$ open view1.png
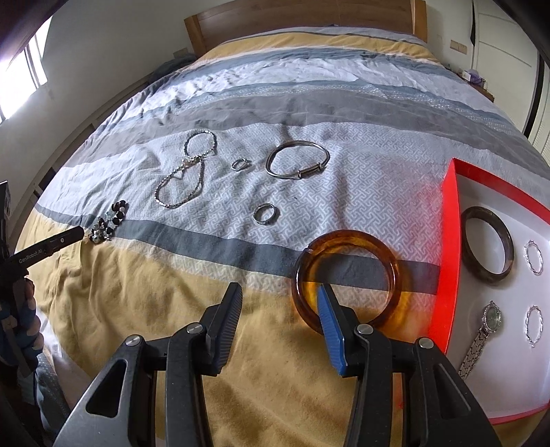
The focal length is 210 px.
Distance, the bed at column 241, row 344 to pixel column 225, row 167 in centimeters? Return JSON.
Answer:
{"estimate_cm": 18.5}
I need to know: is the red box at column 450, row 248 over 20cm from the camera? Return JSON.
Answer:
{"estimate": false}
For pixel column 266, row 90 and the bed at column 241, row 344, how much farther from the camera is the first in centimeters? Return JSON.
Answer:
{"estimate_cm": 24.6}
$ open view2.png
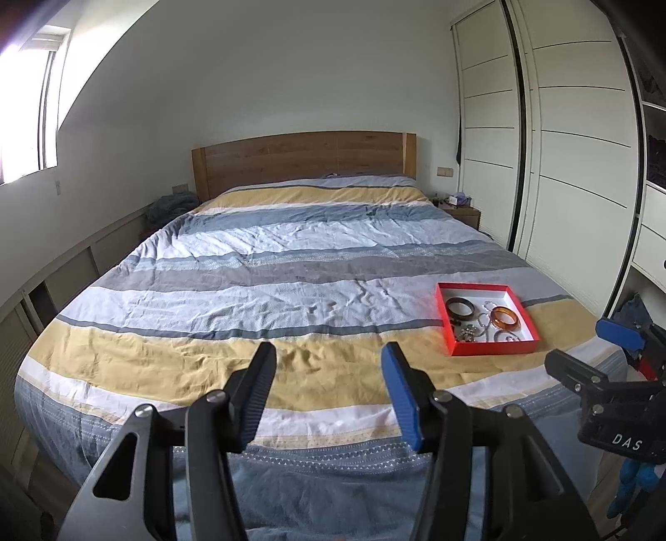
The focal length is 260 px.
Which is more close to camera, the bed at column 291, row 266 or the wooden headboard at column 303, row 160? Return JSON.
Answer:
{"estimate": "bed"}
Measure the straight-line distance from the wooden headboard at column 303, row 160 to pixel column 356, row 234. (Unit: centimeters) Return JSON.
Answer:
{"estimate_cm": 116.3}
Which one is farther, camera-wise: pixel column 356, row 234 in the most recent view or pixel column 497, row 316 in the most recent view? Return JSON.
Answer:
{"estimate": "pixel column 356, row 234 in the most recent view"}
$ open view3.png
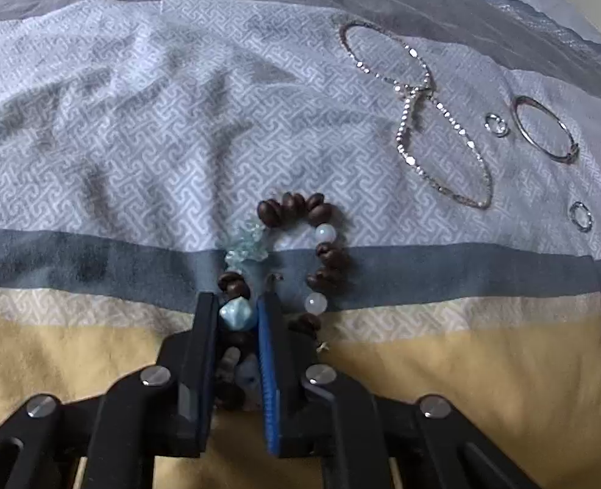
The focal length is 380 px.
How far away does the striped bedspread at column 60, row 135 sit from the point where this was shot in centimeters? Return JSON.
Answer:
{"estimate_cm": 13.4}
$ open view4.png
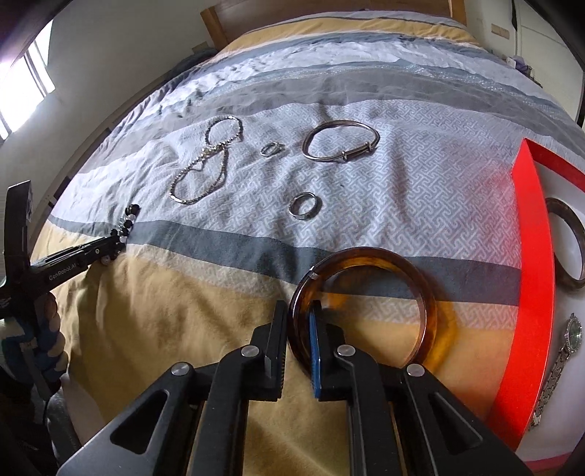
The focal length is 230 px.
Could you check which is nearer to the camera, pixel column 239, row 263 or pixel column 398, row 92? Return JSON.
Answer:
{"estimate": "pixel column 239, row 263"}
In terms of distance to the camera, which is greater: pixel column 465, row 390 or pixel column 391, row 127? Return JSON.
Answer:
{"estimate": "pixel column 391, row 127"}
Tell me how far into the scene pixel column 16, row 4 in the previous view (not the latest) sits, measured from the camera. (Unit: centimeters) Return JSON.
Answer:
{"estimate_cm": 18.4}
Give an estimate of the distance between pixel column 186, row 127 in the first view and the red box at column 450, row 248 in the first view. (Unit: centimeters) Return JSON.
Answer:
{"estimate_cm": 40.4}
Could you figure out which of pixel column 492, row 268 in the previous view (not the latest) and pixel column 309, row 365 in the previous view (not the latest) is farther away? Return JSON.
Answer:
{"estimate": "pixel column 492, row 268 in the previous view (not the latest)"}
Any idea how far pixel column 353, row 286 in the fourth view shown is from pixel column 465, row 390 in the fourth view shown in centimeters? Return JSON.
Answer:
{"estimate_cm": 8.3}
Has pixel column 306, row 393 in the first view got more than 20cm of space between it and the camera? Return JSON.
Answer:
{"estimate": false}
